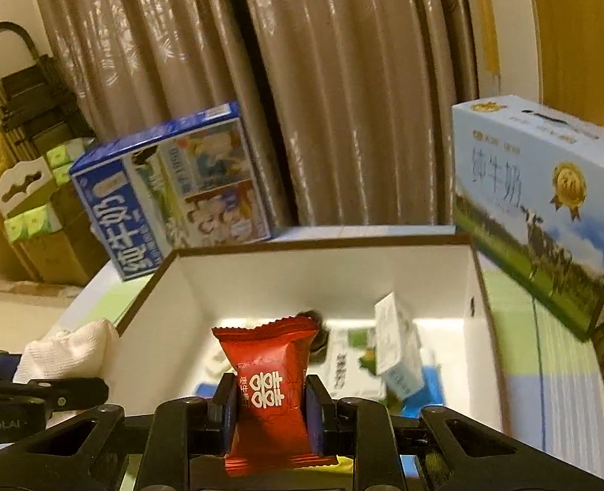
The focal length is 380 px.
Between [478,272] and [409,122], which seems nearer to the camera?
[478,272]

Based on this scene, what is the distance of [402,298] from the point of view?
41.9cm

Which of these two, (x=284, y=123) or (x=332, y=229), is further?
(x=284, y=123)

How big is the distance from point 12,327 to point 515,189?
1495 millimetres

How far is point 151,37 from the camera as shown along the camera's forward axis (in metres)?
1.39

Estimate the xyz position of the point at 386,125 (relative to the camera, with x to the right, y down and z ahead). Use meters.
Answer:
(0.328, -0.469, 1.419)

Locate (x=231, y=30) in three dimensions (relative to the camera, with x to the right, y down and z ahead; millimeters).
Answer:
(-245, -823, 1277)

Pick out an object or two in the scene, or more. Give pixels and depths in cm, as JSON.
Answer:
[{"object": "box", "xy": [194, 296], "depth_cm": 48.5}, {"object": "red candy packet", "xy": [269, 389], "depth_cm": 12.4}]

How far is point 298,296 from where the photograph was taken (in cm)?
44.7

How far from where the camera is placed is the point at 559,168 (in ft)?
1.06

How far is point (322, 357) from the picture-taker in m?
0.40

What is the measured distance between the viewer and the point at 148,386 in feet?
1.22

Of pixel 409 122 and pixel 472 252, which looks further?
pixel 409 122

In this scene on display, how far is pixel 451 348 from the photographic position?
388 millimetres

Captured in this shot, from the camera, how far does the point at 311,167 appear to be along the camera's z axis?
153.7 centimetres

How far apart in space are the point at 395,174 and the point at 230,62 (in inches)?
30.82

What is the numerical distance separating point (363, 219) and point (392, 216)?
132 millimetres

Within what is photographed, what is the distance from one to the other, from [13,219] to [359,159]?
1297 millimetres
